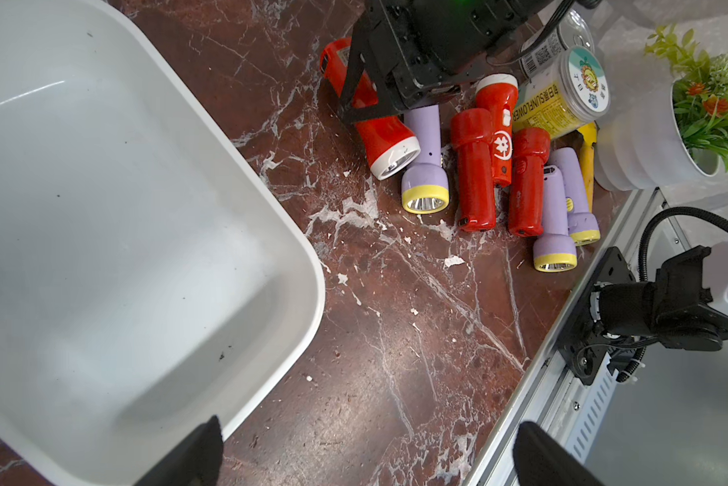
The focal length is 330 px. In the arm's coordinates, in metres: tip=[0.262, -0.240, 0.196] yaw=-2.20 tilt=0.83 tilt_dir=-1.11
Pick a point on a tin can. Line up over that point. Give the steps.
Tin can: at (565, 97)
Spot straight below the gripper: (276, 385)
Offset right in the picture ≈ 0.305 m
Offset up in the picture ≈ 0.275 m
Picture right, in the arm's axes = (cos(yaw), sin(yaw)) = (cos(-2.20), sin(-2.20)) = (-0.589, -0.808)
Picture up, in the arm's axes = (-sin(yaw), cos(yaw)) = (0.808, -0.589)
Move = offset right × picture right + offset up × picture up = 0.305 × (-0.589, -0.808) + 0.275 × (0.808, -0.589) = (0.043, -0.408) m
Goal = tip + move = (0.262, -0.240) + (0.043, -0.408) = (0.305, -0.648) m
Length of the move = √(0.043² + (-0.408)²) = 0.410 m
Lined up before the move (within 0.02 m)? 0.410 ≥ 0.02, so no
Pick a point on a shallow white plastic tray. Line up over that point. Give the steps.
Shallow white plastic tray: at (110, 277)
Spot straight below the gripper: (276, 385)
Offset right in the picture ≈ -0.101 m
Offset up in the picture ≈ 0.062 m
Picture right, in the arm's axes = (cos(yaw), sin(yaw)) = (cos(-2.20), sin(-2.20)) = (-0.589, -0.808)
Picture up, in the arm's axes = (-sin(yaw), cos(yaw)) = (0.808, -0.589)
Move = offset right × picture right + offset up × picture up = -0.101 × (-0.589, -0.808) + 0.062 × (0.808, -0.589) = (0.110, 0.045) m
Goal = tip + move = (0.262, -0.240) + (0.110, 0.045) = (0.372, -0.195) m
Length of the move = √(0.110² + 0.045²) = 0.119 m
Lined up before the move (within 0.02 m)? 0.119 ≥ 0.02, so no
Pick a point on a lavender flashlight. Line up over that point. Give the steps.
Lavender flashlight: at (424, 178)
Spot straight below the gripper: (276, 385)
Offset right in the picture ≈ 0.129 m
Offset up in the picture ≈ 0.161 m
Picture right, in the arm's axes = (cos(yaw), sin(yaw)) = (cos(-2.20), sin(-2.20)) = (-0.589, -0.808)
Picture up, in the arm's axes = (-sin(yaw), cos(yaw)) = (0.808, -0.589)
Move = offset right × picture right + offset up × picture up = 0.129 × (-0.589, -0.808) + 0.161 × (0.808, -0.589) = (0.054, -0.199) m
Goal = tip + move = (0.262, -0.240) + (0.054, -0.199) = (0.316, -0.439) m
Length of the move = √(0.054² + (-0.199)²) = 0.206 m
Lined up before the move (within 0.02 m)? 0.206 ≥ 0.02, so no
